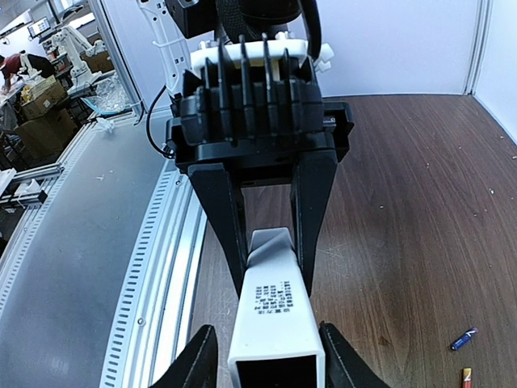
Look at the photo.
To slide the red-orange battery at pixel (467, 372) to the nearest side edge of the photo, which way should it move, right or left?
right
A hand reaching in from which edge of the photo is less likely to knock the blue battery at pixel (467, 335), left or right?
left
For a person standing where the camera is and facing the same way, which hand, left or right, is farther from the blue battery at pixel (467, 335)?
left
